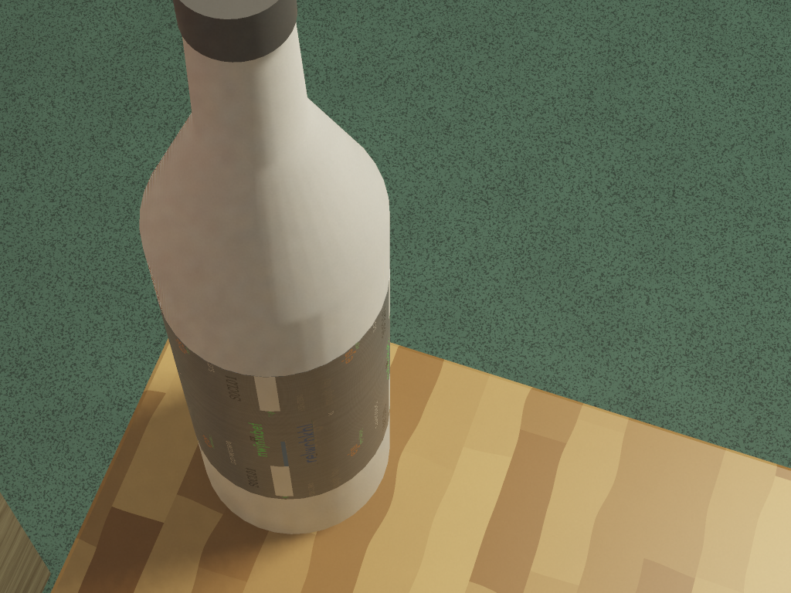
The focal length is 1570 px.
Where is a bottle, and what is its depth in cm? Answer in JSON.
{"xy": [272, 276], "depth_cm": 44.9}
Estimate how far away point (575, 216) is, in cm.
146.5
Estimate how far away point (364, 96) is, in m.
1.527
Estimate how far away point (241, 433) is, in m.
0.539
